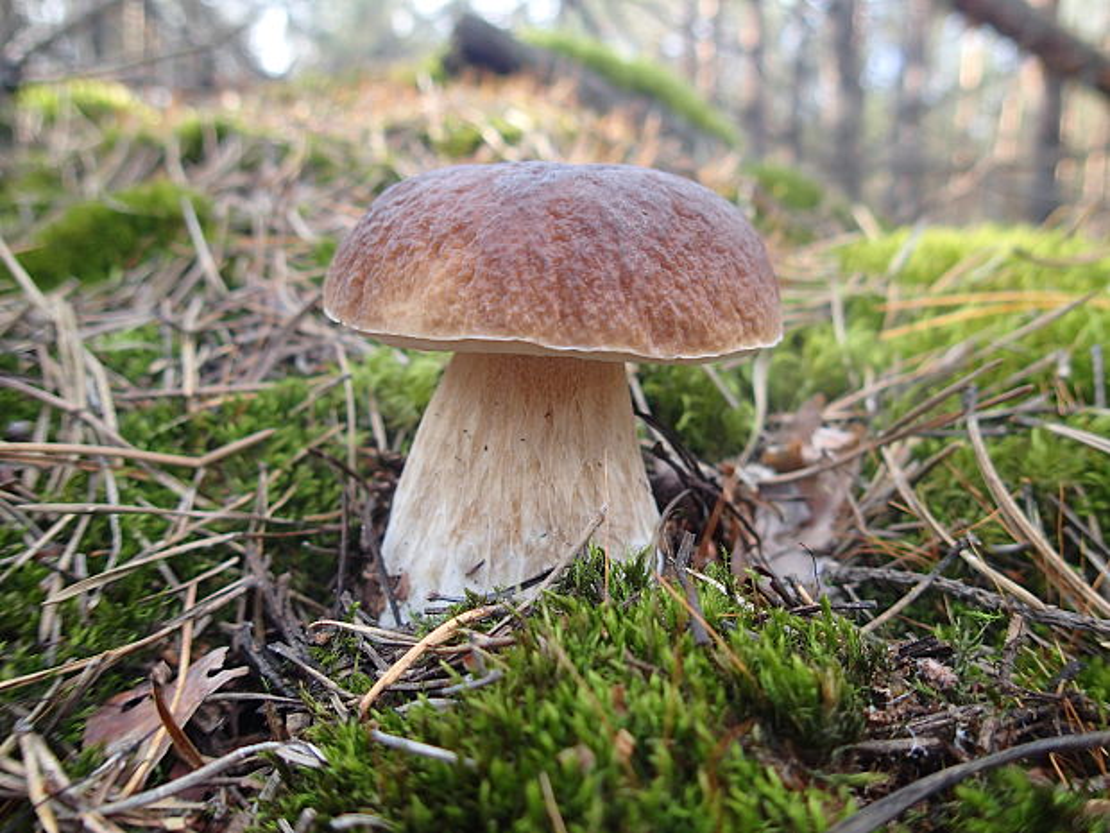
What is the true 3D distance from the thick white stem at pixel (516,475) to the fallen pine needle at pixel (419,651)? Reply in plain English.
Answer: They're about 0.049 m apart.
how long the mushroom in real life
Reply in plain English.
Answer: About 0.108 m, I think.
How much is the width of the thick white stem? Reply in plain English.
Answer: Around 0.062 m across.
Which one is more distant from the lens: the mushroom or the thick white stem? Reply in plain English.
Answer: The farther one is the thick white stem.
In this picture, how far from the camera is the small twig at pixel (208,774)? Reply in plain English.
Answer: I'd say 0.138 m.
